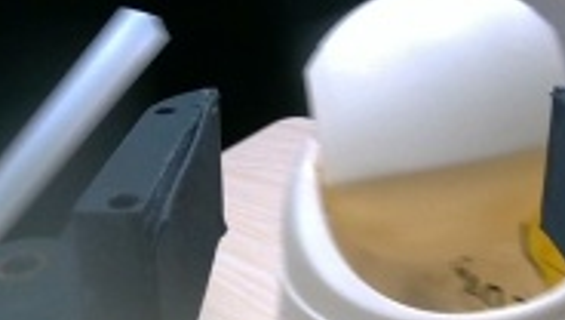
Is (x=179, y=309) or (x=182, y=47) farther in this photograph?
(x=182, y=47)

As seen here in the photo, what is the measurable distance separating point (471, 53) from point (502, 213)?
0.071 meters

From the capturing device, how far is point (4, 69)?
1.439 meters

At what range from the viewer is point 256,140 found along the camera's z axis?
2.427 feet

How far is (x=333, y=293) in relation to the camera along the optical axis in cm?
22.2

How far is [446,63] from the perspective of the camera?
0.216m

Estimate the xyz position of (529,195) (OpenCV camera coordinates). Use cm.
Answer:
(9.3, 1.3, 24.6)

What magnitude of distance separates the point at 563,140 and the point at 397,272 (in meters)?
0.203

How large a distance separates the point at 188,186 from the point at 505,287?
26.2 centimetres

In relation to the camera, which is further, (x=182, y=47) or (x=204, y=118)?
(x=182, y=47)

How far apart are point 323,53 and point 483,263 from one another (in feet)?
0.412

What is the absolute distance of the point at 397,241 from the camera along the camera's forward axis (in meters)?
0.273

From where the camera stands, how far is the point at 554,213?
107 mm

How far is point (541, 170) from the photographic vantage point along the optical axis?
233 mm

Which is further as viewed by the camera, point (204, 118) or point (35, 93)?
point (35, 93)

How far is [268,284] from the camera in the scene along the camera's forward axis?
1.634 ft

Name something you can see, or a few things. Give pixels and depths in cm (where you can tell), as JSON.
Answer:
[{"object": "tube", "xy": [38, 158]}, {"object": "bin", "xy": [431, 269], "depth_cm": 29.8}]

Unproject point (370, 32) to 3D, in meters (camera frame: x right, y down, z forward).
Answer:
(0.030, -0.044, 0.226)
